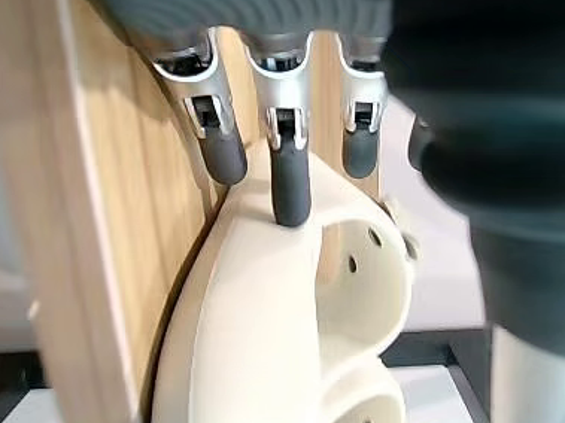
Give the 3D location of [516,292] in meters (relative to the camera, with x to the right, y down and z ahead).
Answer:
(0.035, 0.012, 0.063)

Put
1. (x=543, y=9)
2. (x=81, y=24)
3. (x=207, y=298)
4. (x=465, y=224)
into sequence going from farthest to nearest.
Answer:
(x=465, y=224) → (x=207, y=298) → (x=81, y=24) → (x=543, y=9)

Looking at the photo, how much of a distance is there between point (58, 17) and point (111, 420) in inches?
3.16

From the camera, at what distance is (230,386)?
0.323ft

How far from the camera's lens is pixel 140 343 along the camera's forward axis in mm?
104

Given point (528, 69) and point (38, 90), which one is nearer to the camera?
point (528, 69)

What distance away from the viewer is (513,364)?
7.0 cm

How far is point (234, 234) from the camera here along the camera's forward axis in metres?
0.132

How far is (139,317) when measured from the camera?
0.338 feet

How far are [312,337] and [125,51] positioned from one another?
0.264 ft

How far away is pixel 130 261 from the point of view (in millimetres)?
100

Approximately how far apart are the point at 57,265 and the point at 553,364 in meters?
0.092

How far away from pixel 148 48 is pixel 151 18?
0.011 meters

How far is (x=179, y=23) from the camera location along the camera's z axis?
3.23 inches

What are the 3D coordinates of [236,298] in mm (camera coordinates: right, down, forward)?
(-11, 22, 114)

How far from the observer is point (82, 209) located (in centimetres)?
9.0

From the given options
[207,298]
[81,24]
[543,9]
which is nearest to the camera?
[543,9]

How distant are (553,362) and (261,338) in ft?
0.215

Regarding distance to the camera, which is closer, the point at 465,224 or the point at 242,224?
the point at 242,224

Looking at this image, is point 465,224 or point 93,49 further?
point 465,224

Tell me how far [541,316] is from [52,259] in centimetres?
8.9

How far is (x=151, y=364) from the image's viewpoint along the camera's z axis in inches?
4.22

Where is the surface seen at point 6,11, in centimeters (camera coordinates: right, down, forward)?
(-4.4, -3.2, 8.1)
